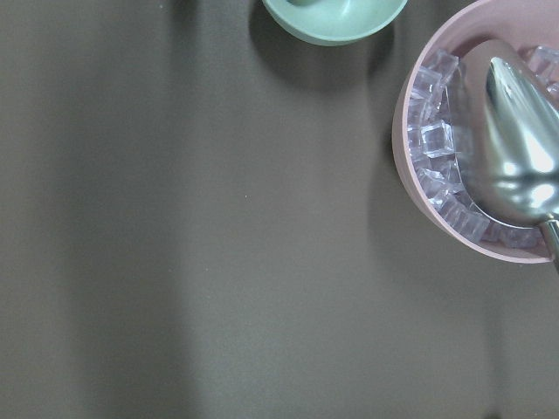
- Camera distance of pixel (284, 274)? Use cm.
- ~37.2 centimeters
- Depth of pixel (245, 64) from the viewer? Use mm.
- ~366 millimeters
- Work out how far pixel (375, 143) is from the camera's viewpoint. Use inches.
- ~14.9 inches
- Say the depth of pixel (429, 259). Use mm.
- ~387 millimeters
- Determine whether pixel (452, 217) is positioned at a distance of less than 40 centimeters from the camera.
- yes
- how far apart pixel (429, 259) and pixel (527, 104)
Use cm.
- ~15.9 centimeters
